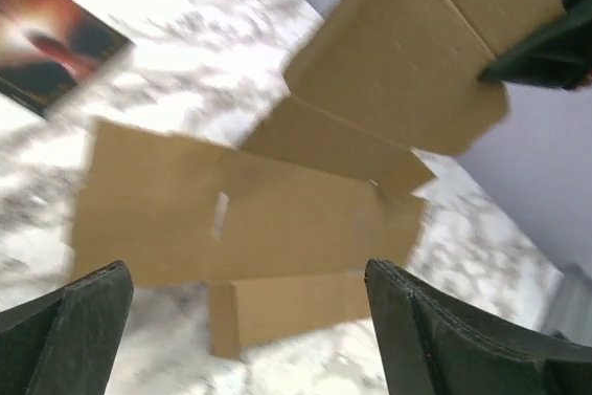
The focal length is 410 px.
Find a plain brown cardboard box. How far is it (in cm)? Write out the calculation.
Location: (302, 227)
Opposite edges: (214, 353), (261, 158)
Size in pixels = sqrt((261 - 214)^2 + (353 - 158)^2) = 201 px
Actual size ≈ 14.6 cm
Distance = focal length * actual size / size in pixels = 410 * 14.6 / 201 = 29.8 cm
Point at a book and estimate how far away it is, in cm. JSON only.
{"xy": [3, 24], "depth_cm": 38.7}
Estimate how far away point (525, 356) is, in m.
0.063
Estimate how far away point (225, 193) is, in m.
0.264
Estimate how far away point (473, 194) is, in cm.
68.1
